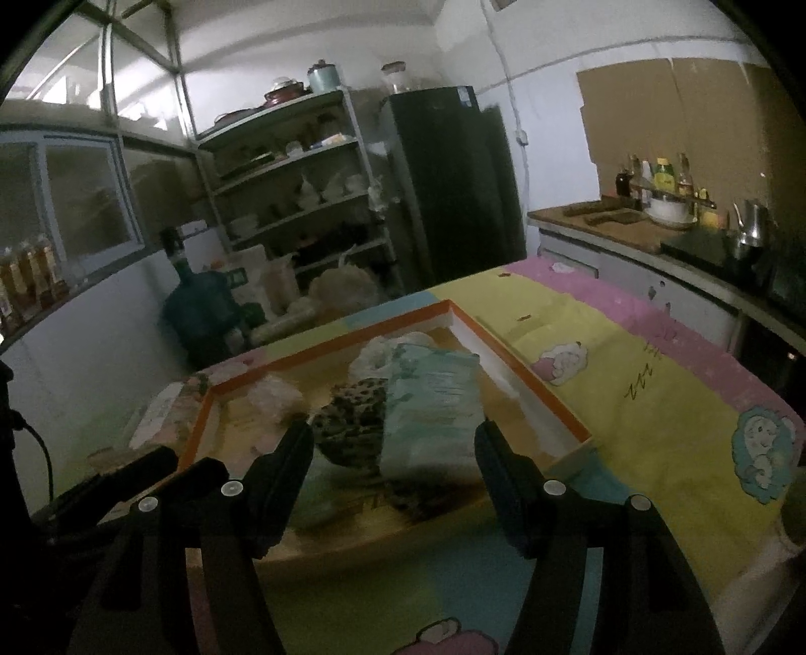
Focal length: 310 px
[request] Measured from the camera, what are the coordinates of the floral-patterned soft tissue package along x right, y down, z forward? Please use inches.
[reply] (0.8, 1.4, 6.0)
